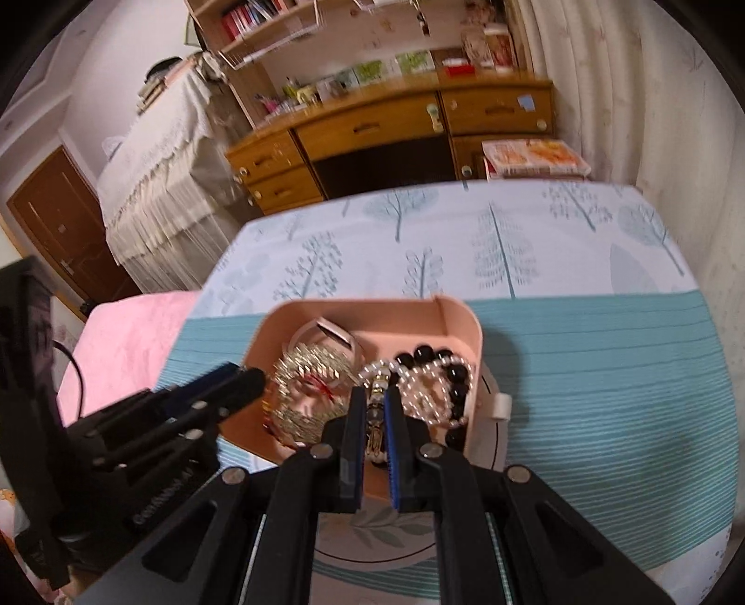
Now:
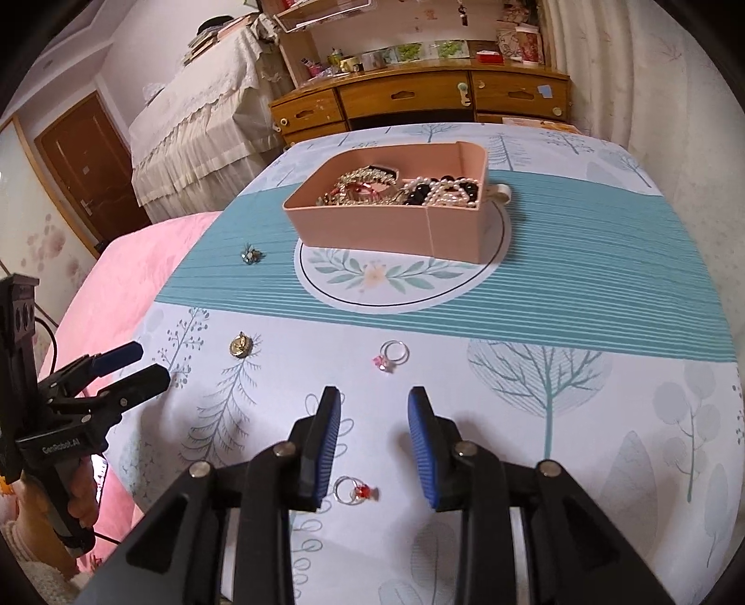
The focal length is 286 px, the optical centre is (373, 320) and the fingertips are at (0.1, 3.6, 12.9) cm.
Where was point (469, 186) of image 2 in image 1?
[453, 372]
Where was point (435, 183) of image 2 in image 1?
[405, 369]
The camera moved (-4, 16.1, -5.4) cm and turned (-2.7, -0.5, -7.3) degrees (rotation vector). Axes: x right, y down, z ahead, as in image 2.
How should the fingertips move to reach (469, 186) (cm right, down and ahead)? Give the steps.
In image 1: (453, 372)
Lens distortion: too large to triangulate
Depth by eye ≈ 24.0 cm
Right of the camera ≈ 9.1 cm
Down from the camera ≈ -12.8 cm
From the fingertips = (right, down, depth) - fingertips = (9.1, -12.8, 24.0) - (0.1, 3.6, 12.9) = (9.0, -16.4, 11.1) cm
Would closing now pinch that exact spot? no
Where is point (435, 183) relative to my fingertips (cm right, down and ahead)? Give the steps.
In image 1: (405, 369)
Lens distortion: too large to triangulate
Depth by eye ≈ 25.1 cm
Right of the camera ≈ 6.0 cm
Down from the camera ≈ -13.4 cm
From the fingertips = (right, down, depth) - fingertips = (6.0, -13.4, 25.1) - (0.1, 3.6, 12.9) = (5.9, -17.0, 12.2) cm
Would closing now pinch that exact spot? no
